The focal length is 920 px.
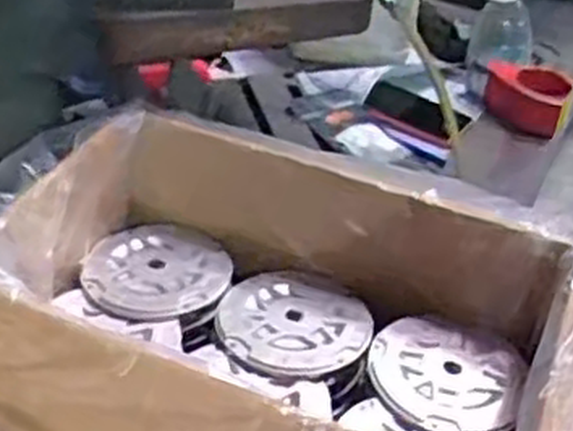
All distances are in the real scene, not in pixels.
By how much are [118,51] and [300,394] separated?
36.7 centimetres

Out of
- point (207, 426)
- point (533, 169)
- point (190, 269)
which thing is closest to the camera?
point (207, 426)

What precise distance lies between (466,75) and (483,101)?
0.07 meters

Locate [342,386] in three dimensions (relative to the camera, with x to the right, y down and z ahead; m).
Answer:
(0.048, 0.148, 0.805)

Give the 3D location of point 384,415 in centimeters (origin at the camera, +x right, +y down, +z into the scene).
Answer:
(7.8, 15.8, 73.6)

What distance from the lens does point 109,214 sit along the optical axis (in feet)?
3.23

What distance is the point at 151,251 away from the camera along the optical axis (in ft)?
2.85

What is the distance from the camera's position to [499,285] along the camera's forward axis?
821 millimetres

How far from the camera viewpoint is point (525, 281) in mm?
796

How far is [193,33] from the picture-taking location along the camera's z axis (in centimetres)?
83.4

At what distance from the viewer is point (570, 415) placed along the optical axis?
624 mm

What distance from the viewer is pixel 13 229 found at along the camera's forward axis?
2.464 ft

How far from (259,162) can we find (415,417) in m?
0.25

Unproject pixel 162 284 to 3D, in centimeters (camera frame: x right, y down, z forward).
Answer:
(-11.2, 6.2, 83.7)

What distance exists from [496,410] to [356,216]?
7.84 inches

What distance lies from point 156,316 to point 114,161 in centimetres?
14.1

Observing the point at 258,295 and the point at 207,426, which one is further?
the point at 258,295

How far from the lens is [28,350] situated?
65.3cm

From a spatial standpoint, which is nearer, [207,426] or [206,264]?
[207,426]

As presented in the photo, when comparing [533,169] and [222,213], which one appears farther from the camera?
[533,169]

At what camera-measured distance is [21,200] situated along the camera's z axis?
75.8 centimetres

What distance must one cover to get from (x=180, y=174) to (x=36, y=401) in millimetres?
261

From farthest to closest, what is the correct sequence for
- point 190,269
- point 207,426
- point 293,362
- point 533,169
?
point 533,169 > point 190,269 > point 293,362 > point 207,426
